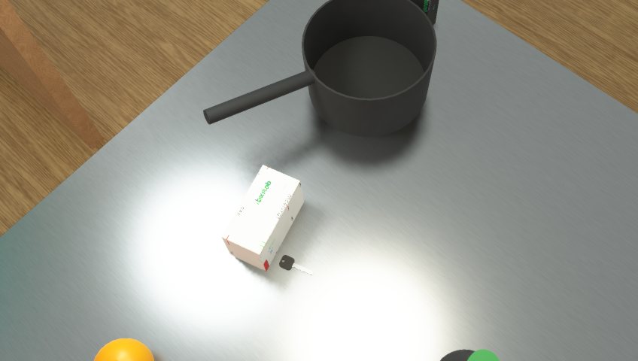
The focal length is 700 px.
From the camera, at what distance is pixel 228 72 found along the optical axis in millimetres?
1168

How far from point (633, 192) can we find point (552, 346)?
269 mm

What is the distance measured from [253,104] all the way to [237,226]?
174 mm

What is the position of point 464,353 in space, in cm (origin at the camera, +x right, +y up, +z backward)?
(15.6, -18.6, -75.3)

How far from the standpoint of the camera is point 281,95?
1010 millimetres

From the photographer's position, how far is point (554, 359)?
945mm

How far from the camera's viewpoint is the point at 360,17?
3.728 ft

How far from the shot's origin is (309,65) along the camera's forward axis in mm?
1123

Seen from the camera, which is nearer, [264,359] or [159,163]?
[264,359]

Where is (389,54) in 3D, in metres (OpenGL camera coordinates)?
(0.117, 0.209, -1.162)

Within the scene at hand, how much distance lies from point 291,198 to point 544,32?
142.8cm

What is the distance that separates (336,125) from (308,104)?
0.222 feet

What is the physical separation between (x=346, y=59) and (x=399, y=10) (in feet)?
0.402

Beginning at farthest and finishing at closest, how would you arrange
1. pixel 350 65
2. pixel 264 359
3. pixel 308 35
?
pixel 350 65, pixel 308 35, pixel 264 359

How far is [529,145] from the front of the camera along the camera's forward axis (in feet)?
3.550

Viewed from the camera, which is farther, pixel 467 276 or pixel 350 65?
pixel 350 65

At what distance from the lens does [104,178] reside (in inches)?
43.17

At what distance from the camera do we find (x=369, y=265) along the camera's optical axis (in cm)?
101.5

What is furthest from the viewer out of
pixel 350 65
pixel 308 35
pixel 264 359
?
pixel 350 65

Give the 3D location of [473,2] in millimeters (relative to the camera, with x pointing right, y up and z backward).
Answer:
(482, 555, -2185)

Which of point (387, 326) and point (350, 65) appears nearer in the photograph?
point (387, 326)

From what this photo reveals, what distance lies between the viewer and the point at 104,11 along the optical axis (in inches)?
88.47

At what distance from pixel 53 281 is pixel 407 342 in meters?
0.520
